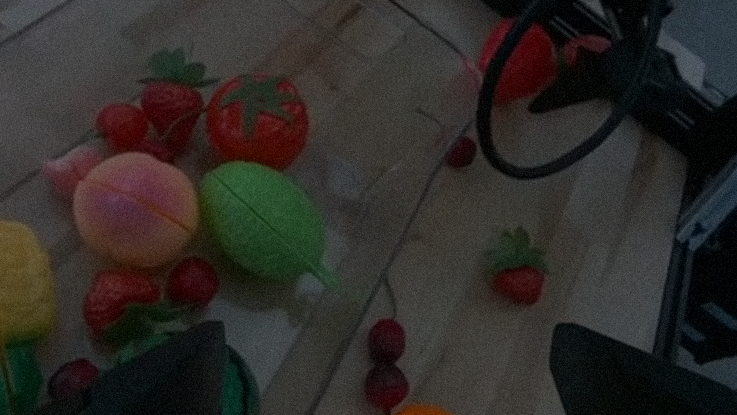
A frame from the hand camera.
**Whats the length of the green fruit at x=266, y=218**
approximately 8.0 centimeters

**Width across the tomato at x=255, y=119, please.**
approximately 5.2 centimeters

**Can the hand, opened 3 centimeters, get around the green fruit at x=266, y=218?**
no

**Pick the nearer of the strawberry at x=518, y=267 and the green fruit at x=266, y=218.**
the green fruit

